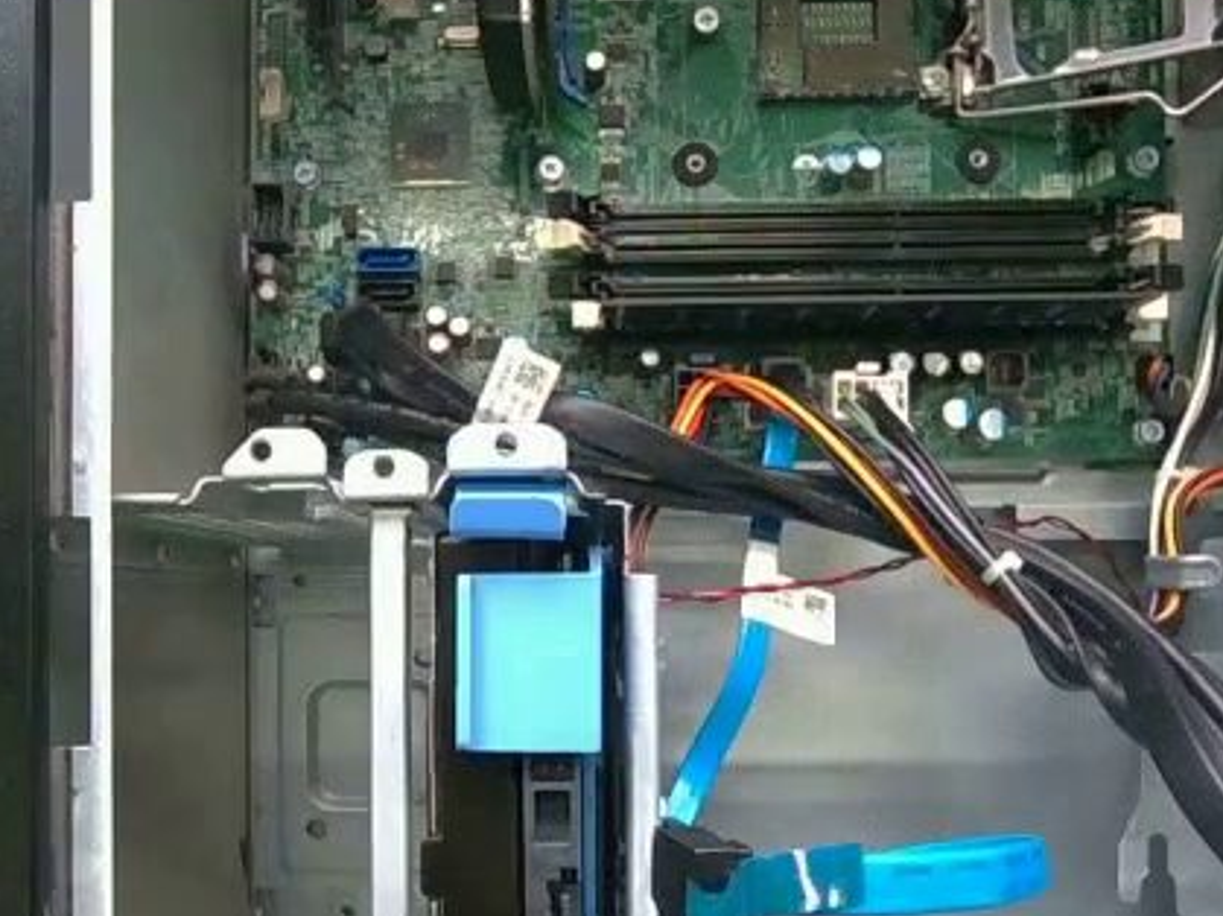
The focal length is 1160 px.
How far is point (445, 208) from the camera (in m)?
0.312
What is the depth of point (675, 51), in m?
0.311
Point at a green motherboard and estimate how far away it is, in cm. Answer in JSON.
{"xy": [748, 21], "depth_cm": 31.1}
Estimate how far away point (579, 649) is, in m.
0.169
